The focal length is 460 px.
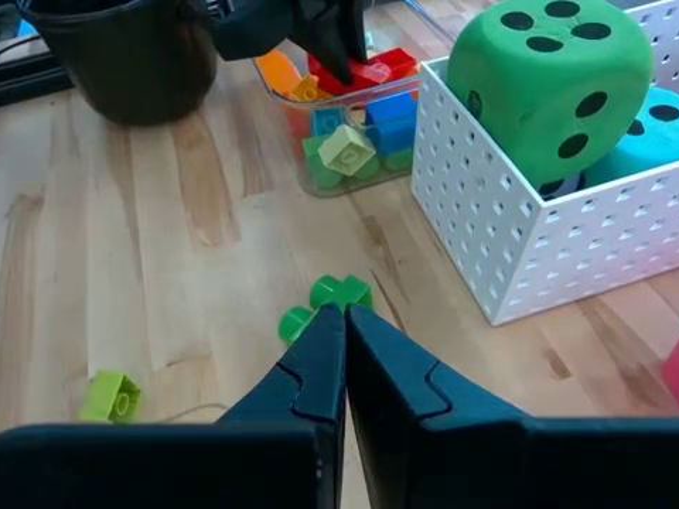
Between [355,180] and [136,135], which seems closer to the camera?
[355,180]

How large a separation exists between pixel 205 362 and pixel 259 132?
0.253 m

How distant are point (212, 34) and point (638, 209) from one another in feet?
0.983

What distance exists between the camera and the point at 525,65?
0.231 metres

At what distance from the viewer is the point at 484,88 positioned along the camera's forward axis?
0.839ft

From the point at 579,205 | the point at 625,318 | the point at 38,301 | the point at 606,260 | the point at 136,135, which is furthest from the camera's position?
the point at 136,135

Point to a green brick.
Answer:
(335, 299)

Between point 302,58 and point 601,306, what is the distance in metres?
0.419

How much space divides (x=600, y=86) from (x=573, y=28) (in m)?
0.035

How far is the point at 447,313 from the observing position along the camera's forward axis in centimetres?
33.4

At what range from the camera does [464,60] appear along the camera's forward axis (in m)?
0.266

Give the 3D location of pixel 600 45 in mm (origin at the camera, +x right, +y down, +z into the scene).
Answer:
(127, -102, 231)

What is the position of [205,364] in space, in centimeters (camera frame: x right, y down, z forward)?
(-9.5, 7.7, 31.9)

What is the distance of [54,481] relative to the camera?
0.035 metres

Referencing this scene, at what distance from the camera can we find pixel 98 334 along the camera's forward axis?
33.8 centimetres

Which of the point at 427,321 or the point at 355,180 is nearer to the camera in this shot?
the point at 427,321

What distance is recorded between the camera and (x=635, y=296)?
0.334 meters

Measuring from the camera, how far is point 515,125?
0.798ft
